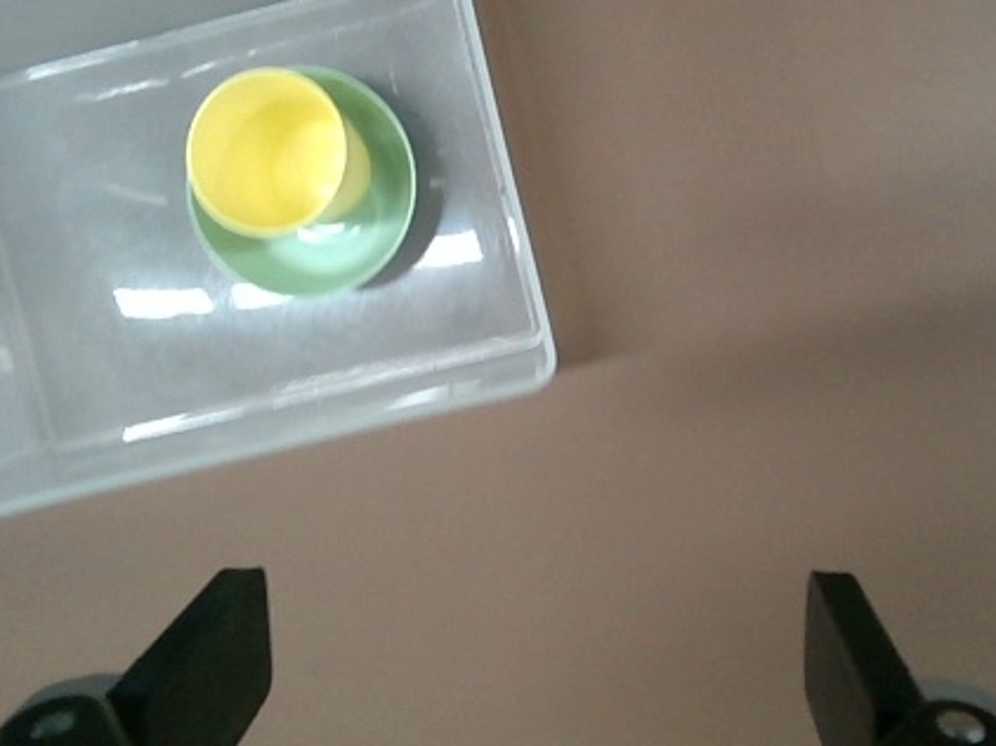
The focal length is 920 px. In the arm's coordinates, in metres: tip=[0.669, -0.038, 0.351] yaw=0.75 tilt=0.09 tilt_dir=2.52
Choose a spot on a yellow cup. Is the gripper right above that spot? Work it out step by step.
Yellow cup: at (274, 159)
Where the gripper would land: (589, 388)
Gap right in the image: about -0.149 m
Gap up in the image: about 0.124 m
Image right, in the arm's axes = (cos(yaw), sin(yaw)) = (cos(0.75), sin(0.75)) = (0.732, 0.682)
Image up, in the arm's axes = (-sin(yaw), cos(yaw)) = (-0.682, 0.732)
Move = gap right * image right + gap up * image up = -0.149 * (0.732, 0.682) + 0.124 * (-0.682, 0.732) = (-0.194, -0.011) m
Goal = tip + move = (0.669, -0.038) + (-0.194, -0.011) = (0.475, -0.049) m
Length of the move = sqrt((-0.194)^2 + (-0.011)^2) = 0.194 m
Lined up (within 0.02 m)? 0.194 >= 0.02, so no
